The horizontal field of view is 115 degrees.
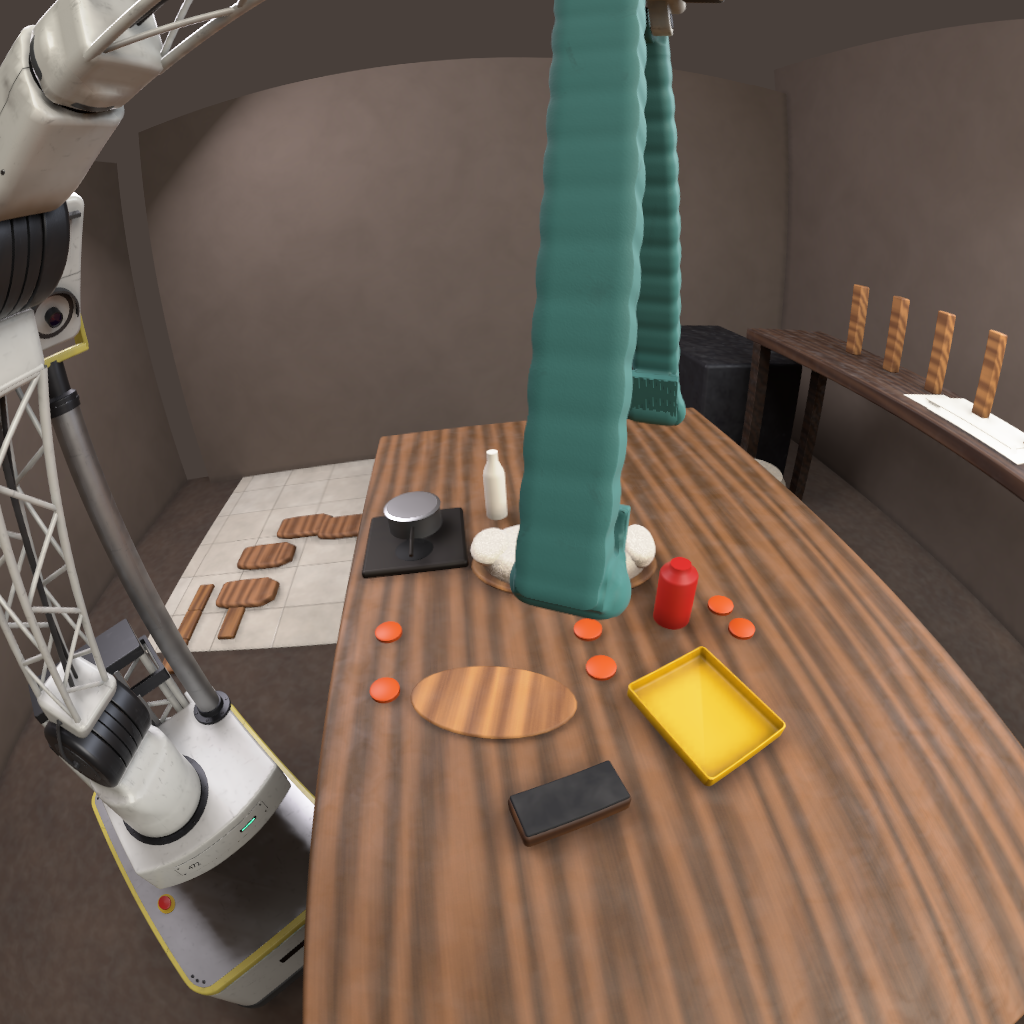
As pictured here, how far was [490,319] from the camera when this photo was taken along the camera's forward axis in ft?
8.911

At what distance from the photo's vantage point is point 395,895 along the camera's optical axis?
16.87 inches

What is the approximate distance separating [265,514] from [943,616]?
3.316m

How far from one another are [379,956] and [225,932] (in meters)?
0.631

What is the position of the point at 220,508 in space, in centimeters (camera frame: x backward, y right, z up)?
(-266.0, -170.9, 2.1)

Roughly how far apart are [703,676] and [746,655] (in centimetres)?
8.7

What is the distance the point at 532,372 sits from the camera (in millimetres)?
169

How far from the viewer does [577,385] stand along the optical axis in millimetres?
163

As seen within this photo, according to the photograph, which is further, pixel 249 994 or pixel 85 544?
pixel 85 544

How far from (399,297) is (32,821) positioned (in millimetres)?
2933

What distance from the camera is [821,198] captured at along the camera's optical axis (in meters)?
2.173

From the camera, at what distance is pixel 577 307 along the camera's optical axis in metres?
0.157

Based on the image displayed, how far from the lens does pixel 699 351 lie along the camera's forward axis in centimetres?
220.1

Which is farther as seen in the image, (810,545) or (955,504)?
(955,504)

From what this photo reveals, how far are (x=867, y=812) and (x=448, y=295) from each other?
2.783 metres

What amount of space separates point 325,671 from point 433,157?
2.480 metres

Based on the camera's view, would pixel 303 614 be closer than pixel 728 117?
Yes

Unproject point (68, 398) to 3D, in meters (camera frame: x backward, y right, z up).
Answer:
(-0.524, -0.636, 0.163)

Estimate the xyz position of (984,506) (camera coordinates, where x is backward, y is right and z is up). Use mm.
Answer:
(-1542, 2047, 24)

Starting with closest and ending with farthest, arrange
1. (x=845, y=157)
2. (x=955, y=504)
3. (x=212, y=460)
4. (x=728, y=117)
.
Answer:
(x=955, y=504)
(x=845, y=157)
(x=728, y=117)
(x=212, y=460)

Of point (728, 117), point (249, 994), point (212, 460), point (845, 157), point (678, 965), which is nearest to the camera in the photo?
point (678, 965)

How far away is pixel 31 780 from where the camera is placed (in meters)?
1.065

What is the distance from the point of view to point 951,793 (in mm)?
419
